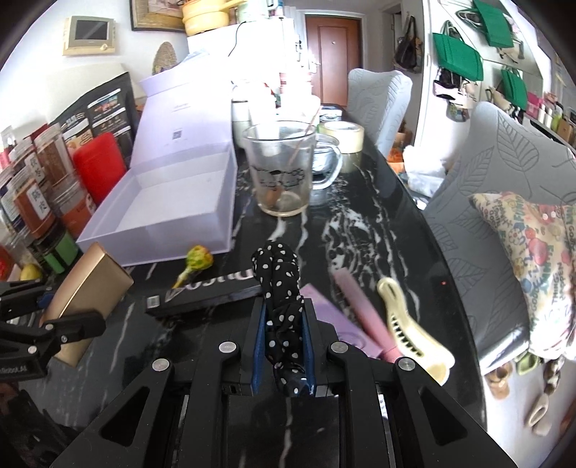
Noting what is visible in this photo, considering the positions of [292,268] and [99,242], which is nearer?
[292,268]

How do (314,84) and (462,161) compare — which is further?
(314,84)

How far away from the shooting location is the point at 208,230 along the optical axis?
230mm

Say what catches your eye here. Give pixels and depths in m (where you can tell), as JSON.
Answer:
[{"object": "glass mug", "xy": [281, 173]}, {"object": "lollipop", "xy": [196, 261], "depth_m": 0.220}, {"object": "long black box", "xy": [205, 297], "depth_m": 0.184}, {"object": "pink bar", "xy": [364, 317], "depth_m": 0.173}, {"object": "lilac box", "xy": [173, 202], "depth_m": 0.339}, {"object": "cream hair clip", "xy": [414, 331], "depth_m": 0.139}]

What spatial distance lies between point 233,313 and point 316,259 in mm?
105

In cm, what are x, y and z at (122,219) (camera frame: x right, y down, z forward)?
(-29.0, -4.8, 32.3)

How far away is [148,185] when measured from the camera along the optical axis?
1.292 feet

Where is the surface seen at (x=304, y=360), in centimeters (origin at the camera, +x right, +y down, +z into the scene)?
(1.0, 5.7, 9.9)

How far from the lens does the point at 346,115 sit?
71.8 cm

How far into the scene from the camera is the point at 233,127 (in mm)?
424

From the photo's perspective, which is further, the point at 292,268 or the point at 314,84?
the point at 314,84

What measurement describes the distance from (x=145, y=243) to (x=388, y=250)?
0.287m

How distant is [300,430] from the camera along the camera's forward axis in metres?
0.122

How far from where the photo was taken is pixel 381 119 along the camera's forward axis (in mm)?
481

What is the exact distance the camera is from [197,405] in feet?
0.159

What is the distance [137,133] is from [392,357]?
0.581 meters

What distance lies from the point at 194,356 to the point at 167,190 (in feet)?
1.047

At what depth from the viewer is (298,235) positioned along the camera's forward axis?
265 millimetres
